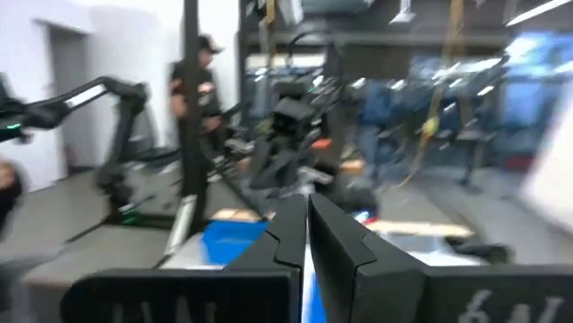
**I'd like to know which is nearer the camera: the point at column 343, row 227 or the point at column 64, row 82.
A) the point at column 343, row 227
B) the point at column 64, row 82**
A) the point at column 343, row 227

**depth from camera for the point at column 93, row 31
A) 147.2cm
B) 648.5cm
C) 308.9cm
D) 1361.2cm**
C) 308.9cm

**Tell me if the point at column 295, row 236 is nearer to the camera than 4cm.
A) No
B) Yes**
A) No

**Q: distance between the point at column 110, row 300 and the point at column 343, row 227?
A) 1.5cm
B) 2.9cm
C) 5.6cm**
C) 5.6cm

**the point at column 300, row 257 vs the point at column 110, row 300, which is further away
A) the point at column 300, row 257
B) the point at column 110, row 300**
A) the point at column 300, row 257

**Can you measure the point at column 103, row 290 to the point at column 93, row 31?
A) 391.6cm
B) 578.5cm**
A) 391.6cm

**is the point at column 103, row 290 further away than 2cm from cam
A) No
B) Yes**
B) Yes

